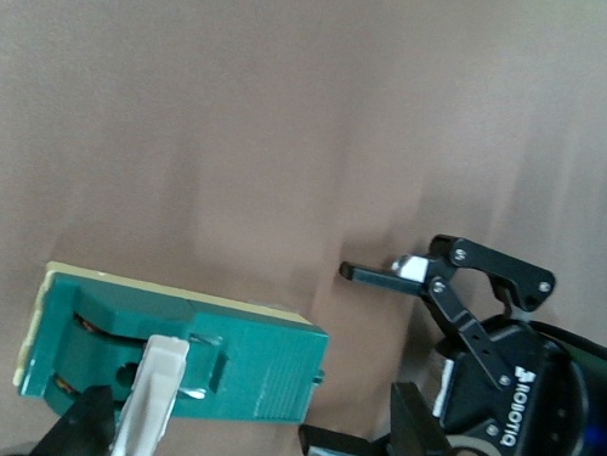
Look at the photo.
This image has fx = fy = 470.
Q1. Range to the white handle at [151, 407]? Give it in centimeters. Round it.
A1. Around 14 centimeters.

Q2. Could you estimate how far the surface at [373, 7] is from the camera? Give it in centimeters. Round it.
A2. The depth is 23 centimeters.

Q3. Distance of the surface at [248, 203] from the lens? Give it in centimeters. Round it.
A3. The camera is 22 centimeters from the surface at [248, 203].

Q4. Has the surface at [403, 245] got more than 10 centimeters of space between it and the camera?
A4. yes

